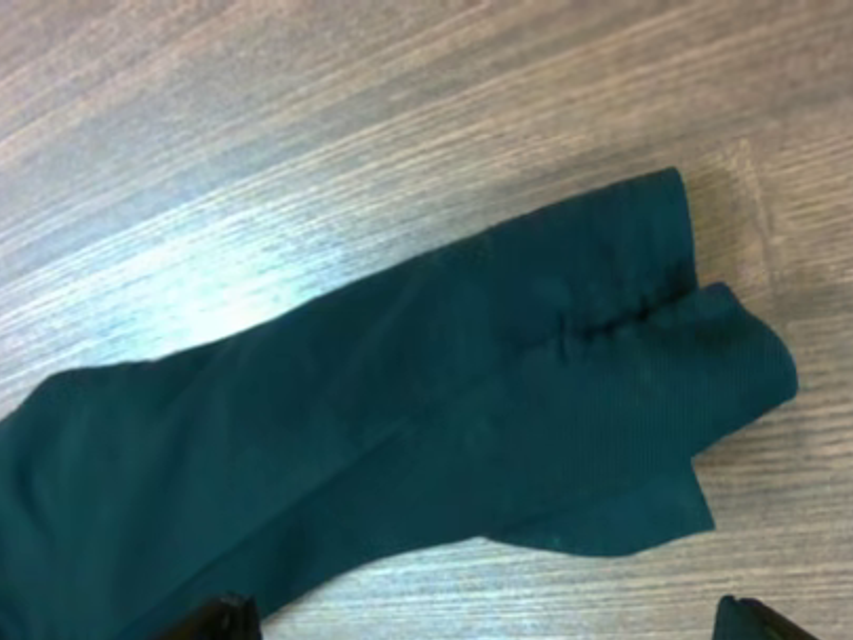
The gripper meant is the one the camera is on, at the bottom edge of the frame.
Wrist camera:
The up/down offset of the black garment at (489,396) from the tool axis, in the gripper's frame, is 28 mm down.
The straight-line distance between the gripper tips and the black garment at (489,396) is 132 mm.
